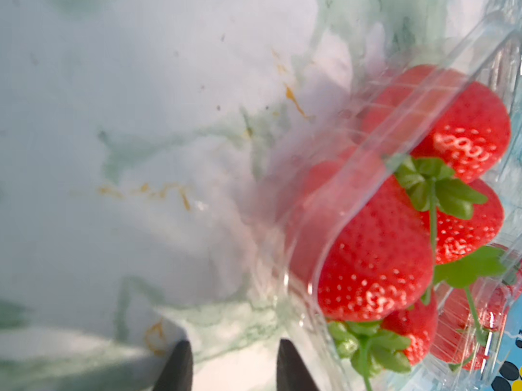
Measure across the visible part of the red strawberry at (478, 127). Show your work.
Actual size ≈ 2.7 cm
Endpoints: (448, 164), (501, 101)
Size in pixels = sqrt((501 - 448)^2 + (164 - 101)^2) = 82 px
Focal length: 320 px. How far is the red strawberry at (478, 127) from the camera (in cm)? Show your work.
Distance = focal length * actual size / size in pixels = 320 * 2.7 / 82 = 10.5 cm
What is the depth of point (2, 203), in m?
0.057
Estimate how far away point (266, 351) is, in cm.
12.7
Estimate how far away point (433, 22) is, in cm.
12.6
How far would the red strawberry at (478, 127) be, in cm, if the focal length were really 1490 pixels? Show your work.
Distance = focal length * actual size / size in pixels = 1490 * 2.7 / 82 = 49.1 cm
